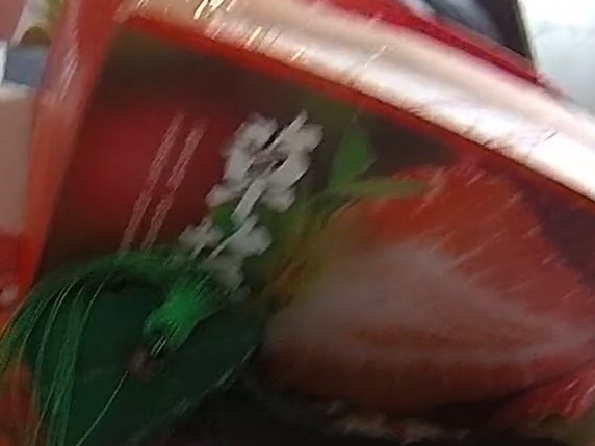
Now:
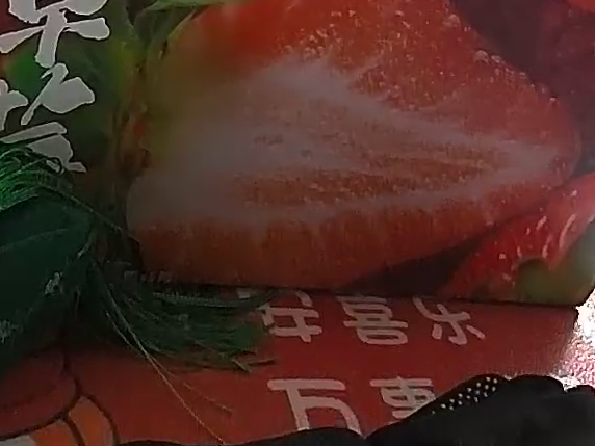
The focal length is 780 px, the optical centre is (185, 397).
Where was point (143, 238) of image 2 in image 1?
[271, 352]
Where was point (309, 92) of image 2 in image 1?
[418, 269]
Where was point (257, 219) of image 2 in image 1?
[358, 353]
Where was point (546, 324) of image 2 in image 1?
out of view
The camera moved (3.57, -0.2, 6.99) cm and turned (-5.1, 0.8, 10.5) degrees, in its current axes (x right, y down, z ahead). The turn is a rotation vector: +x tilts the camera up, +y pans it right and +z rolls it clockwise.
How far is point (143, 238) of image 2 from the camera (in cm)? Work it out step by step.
Same point in image 1: (271, 352)
Lens distortion: small
Corrected for the turn = (271, 352) rotated by (5.1, -0.8, -10.5) degrees = (245, 268)
Shift in x = 245 - 143 = 102 px
Pixels from centre = 245 - 185 = 60 px
Depth = (focal length * move right - pixels from centre * move ahead) / shift = (780 * 3.57 - 60 * 6.99) / 102 = (2784.6 - 419.4) / 102 = 2365.2 / 102 = 23.2 cm
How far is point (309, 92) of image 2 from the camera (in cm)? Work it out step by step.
Same point in image 1: (418, 269)
Lens distortion: too large to triangulate
Depth ~ 20.1 cm
